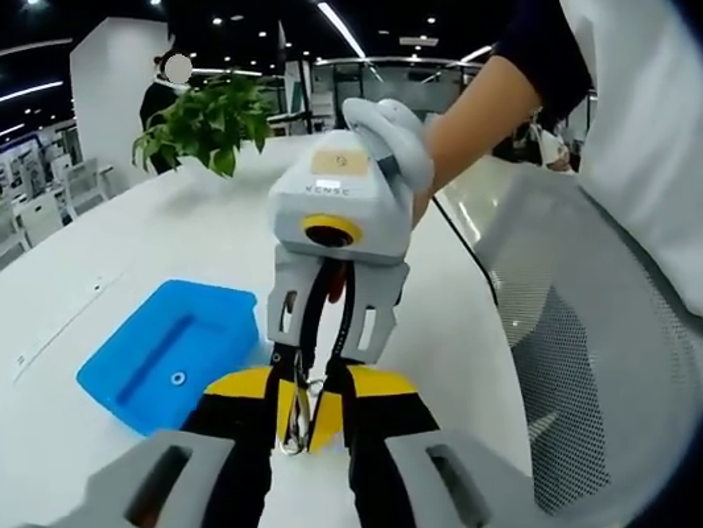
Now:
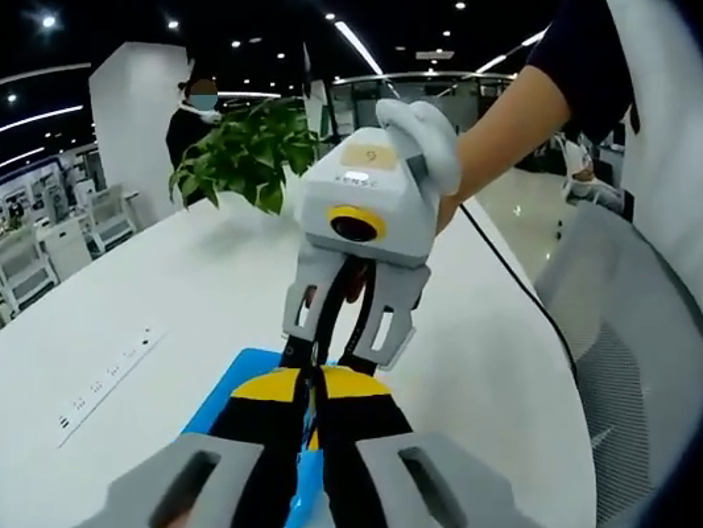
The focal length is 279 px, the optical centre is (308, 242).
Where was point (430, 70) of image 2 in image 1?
[414, 56]
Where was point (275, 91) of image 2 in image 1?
[255, 70]
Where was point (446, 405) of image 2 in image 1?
hidden
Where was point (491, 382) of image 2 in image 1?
[407, 327]
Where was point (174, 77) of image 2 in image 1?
[153, 52]
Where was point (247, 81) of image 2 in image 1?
[227, 58]
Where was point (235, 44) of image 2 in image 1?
[216, 21]
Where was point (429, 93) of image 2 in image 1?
[413, 78]
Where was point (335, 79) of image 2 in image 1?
[317, 60]
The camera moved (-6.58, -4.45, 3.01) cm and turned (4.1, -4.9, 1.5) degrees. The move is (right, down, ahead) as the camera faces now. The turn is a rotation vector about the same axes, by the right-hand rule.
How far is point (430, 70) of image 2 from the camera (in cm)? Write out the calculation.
In image 1: (414, 56)
Lens distortion: too large to triangulate
Depth: about 465.8 cm
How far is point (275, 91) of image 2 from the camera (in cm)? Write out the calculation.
In image 1: (255, 70)
Lens distortion: too large to triangulate
Depth: about 490.3 cm
